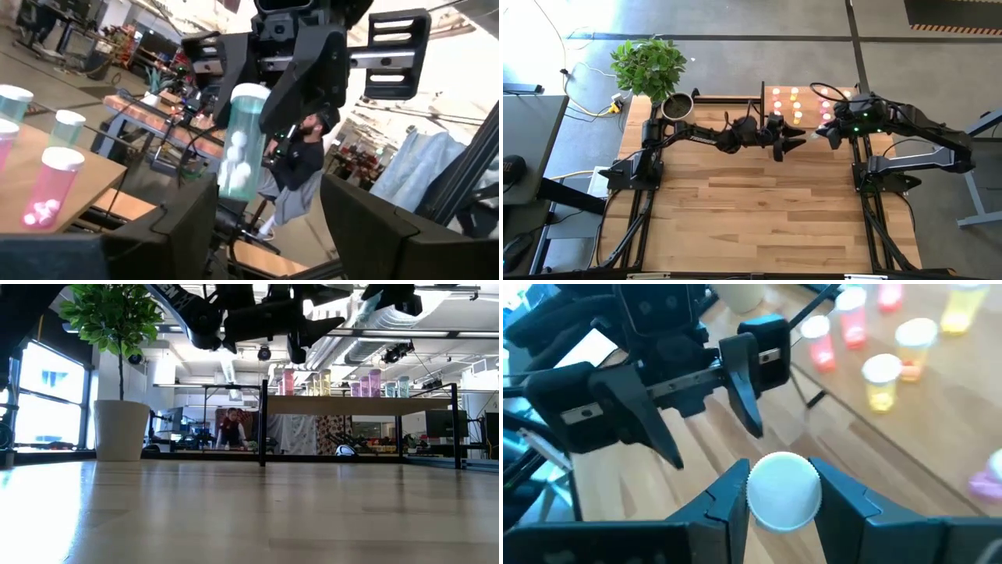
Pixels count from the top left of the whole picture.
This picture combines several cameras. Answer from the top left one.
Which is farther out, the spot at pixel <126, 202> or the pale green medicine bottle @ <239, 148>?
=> the spot at pixel <126, 202>
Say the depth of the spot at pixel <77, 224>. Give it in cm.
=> 39cm
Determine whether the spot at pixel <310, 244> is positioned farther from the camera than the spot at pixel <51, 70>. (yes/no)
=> no
